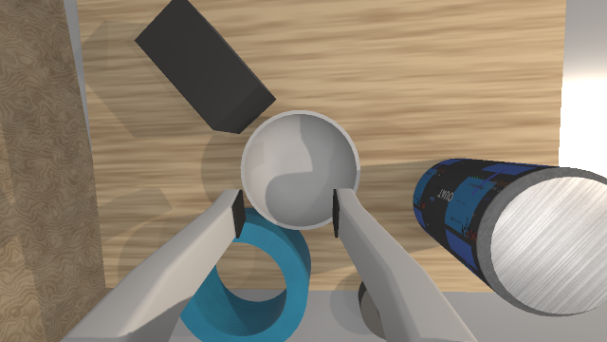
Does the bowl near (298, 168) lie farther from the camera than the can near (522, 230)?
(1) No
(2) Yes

(2)

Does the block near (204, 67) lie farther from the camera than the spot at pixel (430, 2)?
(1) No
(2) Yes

(1)

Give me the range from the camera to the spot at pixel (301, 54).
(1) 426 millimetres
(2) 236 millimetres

(2)

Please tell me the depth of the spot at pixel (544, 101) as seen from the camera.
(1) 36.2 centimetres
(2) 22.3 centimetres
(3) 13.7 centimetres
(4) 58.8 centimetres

(2)

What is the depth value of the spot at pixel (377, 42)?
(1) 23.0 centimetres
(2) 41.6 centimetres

(1)

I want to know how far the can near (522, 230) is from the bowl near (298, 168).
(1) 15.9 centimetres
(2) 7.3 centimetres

(1)

